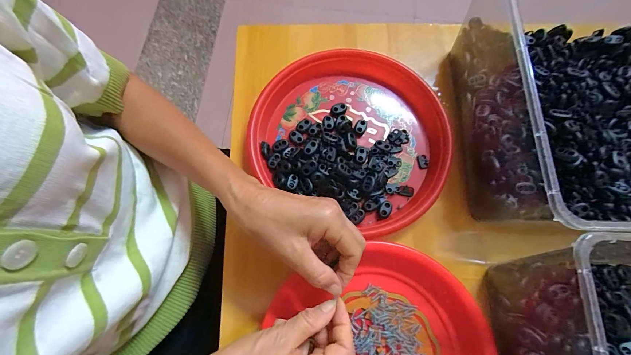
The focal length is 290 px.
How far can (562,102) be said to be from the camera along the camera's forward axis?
1.053 feet

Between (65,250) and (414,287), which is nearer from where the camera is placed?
(65,250)

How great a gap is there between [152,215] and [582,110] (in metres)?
0.491

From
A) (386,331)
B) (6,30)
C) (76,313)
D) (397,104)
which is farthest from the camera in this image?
(397,104)

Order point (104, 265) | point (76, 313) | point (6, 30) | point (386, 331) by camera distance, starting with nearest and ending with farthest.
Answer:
point (6, 30), point (76, 313), point (104, 265), point (386, 331)

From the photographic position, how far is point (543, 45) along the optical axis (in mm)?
385

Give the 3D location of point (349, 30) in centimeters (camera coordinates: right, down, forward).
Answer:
(5.2, -22.4, 43.6)

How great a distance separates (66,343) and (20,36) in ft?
0.684

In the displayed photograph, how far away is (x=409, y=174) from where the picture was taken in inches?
14.01

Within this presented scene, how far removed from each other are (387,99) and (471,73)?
10.7cm

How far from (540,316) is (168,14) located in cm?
134.0

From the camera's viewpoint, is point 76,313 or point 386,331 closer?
point 76,313

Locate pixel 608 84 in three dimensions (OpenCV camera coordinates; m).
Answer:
(0.370, -0.117, 0.360)

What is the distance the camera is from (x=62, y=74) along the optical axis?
9.29 inches

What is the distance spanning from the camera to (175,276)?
0.319 meters

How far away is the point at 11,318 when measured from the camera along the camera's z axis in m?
0.171

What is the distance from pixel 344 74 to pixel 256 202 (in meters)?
0.238

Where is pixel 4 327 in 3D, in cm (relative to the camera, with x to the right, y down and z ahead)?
(-18.2, 8.8, 16.7)

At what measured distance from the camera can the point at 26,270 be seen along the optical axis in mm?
177

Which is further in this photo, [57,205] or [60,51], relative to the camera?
[60,51]

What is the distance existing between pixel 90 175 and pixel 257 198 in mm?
121

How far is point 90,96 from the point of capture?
26.2cm

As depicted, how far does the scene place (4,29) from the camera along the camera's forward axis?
179 millimetres
